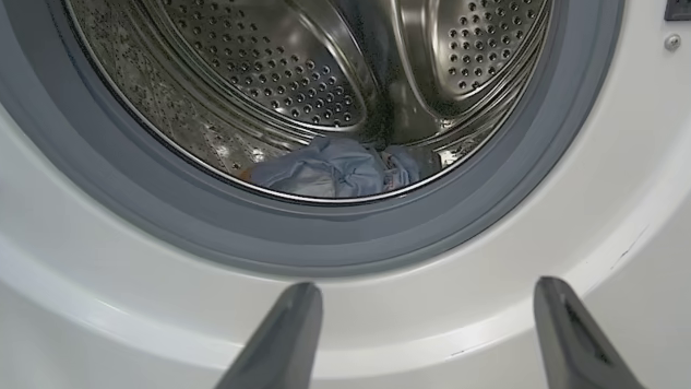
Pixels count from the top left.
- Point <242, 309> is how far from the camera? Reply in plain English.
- The camera is separated from point <242, 309> by 37.7 cm.
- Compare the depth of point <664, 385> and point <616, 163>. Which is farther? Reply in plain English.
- For point <664, 385> versus point <616, 163>, the deeper object is point <664, 385>.
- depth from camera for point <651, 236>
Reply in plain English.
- The camera sees point <651, 236> at a depth of 29.8 cm.
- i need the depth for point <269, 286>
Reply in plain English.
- From the lens, point <269, 286> is about 36.5 cm away.
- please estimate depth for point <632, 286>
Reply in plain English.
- Looking through the camera, point <632, 286> is about 32.0 cm away.
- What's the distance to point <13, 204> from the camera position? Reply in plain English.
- In this image, the depth of point <13, 204> is roughly 33.9 cm.
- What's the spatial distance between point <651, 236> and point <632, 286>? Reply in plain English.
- The distance from point <651, 236> to point <632, 286> is 4.1 cm.
